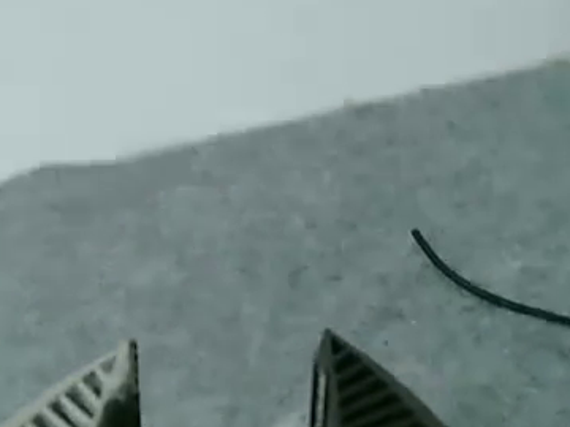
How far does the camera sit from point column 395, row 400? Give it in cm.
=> 10.7 centimetres.
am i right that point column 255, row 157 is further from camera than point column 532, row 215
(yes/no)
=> Yes.
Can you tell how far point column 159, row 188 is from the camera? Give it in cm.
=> 38.2 centimetres.
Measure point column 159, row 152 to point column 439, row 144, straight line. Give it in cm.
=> 15.7 centimetres.
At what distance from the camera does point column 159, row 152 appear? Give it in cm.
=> 41.5 centimetres.
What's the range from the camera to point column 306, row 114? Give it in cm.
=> 41.9 centimetres.
